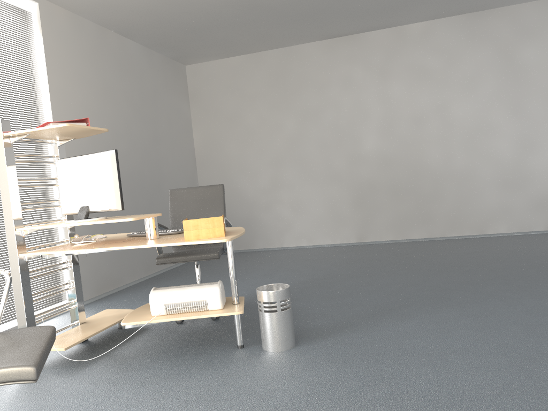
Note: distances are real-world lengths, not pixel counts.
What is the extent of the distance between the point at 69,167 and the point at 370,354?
7.14 feet

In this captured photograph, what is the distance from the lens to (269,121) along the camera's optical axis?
715cm

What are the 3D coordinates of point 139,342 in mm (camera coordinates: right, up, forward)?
(-930, -952, 3292)

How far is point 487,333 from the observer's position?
2790mm

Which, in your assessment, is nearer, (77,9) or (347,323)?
(347,323)

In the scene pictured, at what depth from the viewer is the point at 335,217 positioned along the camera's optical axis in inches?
275

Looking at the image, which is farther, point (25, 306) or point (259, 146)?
point (259, 146)

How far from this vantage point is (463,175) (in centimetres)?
646

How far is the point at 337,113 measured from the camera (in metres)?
6.86

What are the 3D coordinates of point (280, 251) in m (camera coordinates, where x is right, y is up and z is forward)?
(0.09, -0.68, 7.04)

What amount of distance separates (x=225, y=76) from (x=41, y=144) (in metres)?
3.47

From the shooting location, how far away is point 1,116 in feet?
13.3

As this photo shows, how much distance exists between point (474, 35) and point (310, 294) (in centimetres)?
438

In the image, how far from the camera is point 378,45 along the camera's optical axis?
664 centimetres

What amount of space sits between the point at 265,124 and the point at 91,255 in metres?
3.35

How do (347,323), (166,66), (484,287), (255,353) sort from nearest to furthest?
(255,353)
(347,323)
(484,287)
(166,66)

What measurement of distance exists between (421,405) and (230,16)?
4.78 metres

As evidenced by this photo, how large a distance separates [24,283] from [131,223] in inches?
106

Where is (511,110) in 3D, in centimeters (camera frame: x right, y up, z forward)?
(313, 125, 624)

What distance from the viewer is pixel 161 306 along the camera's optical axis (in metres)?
2.83

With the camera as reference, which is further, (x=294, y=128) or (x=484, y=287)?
(x=294, y=128)

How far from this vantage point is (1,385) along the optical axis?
1384 mm

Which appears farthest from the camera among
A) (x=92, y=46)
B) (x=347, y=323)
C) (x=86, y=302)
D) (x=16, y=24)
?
(x=92, y=46)
